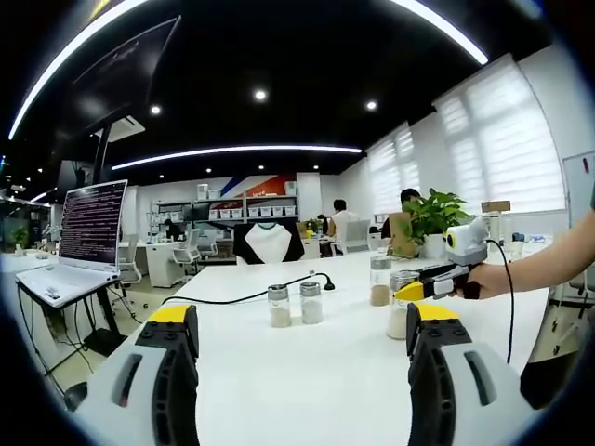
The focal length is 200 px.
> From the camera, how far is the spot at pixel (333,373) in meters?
0.21 metres.
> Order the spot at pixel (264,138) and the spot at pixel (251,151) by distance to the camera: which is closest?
The spot at pixel (264,138).
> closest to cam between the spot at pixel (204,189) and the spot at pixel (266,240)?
The spot at pixel (266,240).
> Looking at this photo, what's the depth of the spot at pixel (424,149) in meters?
2.49 metres.
